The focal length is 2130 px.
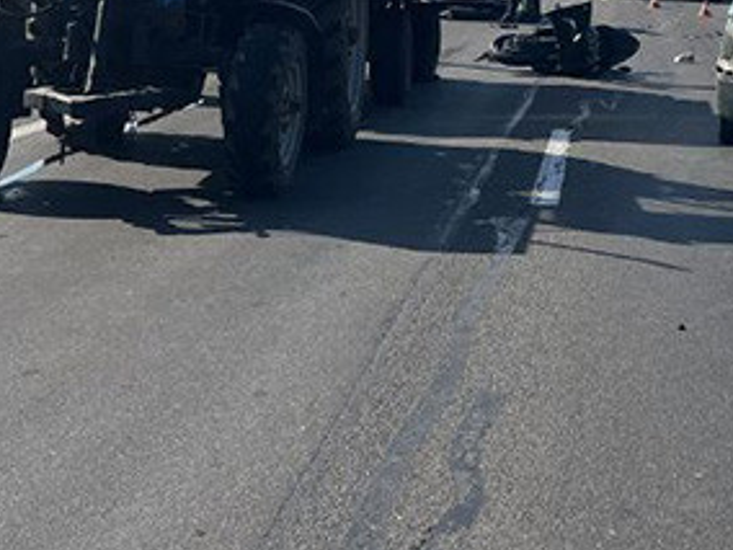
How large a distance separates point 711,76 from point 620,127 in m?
6.58

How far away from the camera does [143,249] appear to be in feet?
34.8

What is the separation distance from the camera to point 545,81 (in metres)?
21.8

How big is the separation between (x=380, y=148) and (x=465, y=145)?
2.18ft

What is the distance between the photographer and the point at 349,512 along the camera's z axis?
600 centimetres

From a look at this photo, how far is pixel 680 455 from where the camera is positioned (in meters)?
6.72

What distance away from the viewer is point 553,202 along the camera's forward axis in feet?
41.1

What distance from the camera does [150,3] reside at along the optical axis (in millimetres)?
12453

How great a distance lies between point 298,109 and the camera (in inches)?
492

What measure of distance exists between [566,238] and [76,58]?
3266 millimetres

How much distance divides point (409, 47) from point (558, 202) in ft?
21.4

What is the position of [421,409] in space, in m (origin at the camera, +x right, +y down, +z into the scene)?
(0.19, 0.45, 7.25)

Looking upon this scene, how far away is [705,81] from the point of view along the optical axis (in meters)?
22.6

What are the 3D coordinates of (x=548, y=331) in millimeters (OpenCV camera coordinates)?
(736, 229, 8671)

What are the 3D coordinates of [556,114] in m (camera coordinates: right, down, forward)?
(1.61, -1.36, 18.08)

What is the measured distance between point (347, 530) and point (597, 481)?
932 millimetres

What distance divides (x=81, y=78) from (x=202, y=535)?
7.10m

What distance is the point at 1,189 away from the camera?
12643 millimetres
